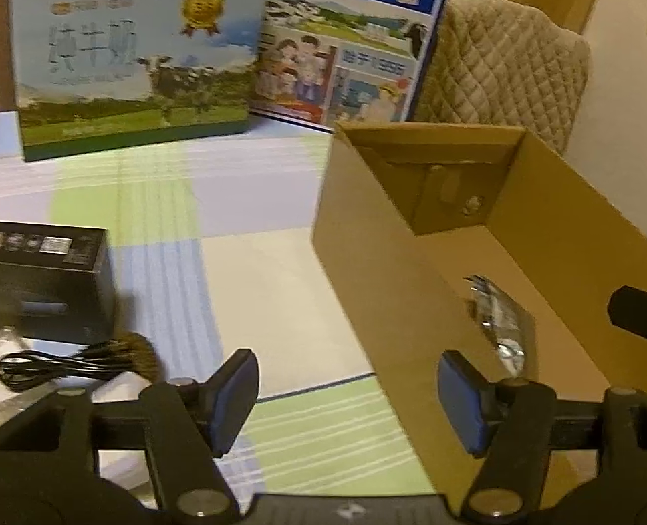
Q: Let me know the depth of the spot at pixel 375,436. (Unit: m) Answer in JSON.
A: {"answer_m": 0.341}
Q: The spot at pixel 593,382 from the spot at pixel 77,136, distance in m? Answer in JSON.
A: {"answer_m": 0.586}
Q: Depth estimate for the spot at pixel 280,409, please. (Unit: m) Answer in JSON.
A: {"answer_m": 0.344}
Q: From the camera, how far is the spot at pixel 601,332 in m? Answer in JSON.
A: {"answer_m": 0.408}
Q: Depth-wise, the spot at pixel 77,136 or the spot at pixel 602,71: which comes first? Answer in JSON.
A: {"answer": "spot at pixel 77,136"}
Q: Estimate how far from the lens the spot at pixel 208,217 is. (Unit: m) Answer in JSON.
A: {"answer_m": 0.480}
Q: Range to the spot at pixel 593,382 in m? Answer in JSON.
A: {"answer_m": 0.402}
